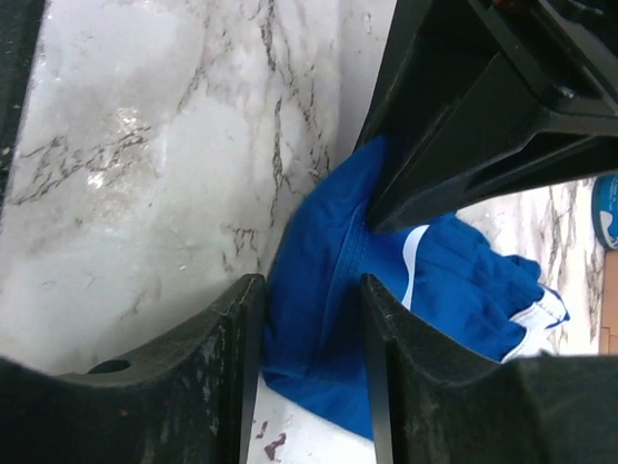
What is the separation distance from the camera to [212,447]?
0.277 feet

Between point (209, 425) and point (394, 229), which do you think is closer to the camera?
point (209, 425)

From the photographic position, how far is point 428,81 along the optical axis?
0.454 ft

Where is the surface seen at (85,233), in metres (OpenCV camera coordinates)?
(-0.063, 0.000, 0.125)

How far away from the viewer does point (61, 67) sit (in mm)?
122

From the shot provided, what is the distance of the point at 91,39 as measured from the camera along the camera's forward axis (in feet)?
0.41

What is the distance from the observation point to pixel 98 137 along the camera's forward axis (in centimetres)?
12.7

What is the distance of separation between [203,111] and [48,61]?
4.5cm

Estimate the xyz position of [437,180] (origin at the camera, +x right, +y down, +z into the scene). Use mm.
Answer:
(36, -14, 121)

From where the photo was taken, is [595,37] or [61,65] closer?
[595,37]

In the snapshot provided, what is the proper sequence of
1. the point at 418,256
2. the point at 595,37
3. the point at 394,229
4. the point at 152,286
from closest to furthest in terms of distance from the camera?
the point at 595,37, the point at 152,286, the point at 394,229, the point at 418,256

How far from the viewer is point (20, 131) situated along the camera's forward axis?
11.6 centimetres

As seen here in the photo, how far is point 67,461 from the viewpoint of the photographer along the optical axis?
0.149 feet

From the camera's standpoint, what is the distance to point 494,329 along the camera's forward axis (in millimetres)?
205

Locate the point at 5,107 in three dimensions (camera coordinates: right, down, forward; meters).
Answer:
(-0.080, -0.033, 0.116)

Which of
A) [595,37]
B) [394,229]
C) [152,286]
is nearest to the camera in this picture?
[595,37]

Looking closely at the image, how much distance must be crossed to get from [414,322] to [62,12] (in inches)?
4.93

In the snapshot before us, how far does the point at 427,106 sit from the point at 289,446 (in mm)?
133

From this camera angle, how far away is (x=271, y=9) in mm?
162

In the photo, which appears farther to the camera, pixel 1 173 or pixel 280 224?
pixel 280 224

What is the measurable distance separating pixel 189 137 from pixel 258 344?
7.0cm

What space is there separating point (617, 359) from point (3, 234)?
13.1 centimetres

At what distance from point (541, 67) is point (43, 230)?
0.13 meters
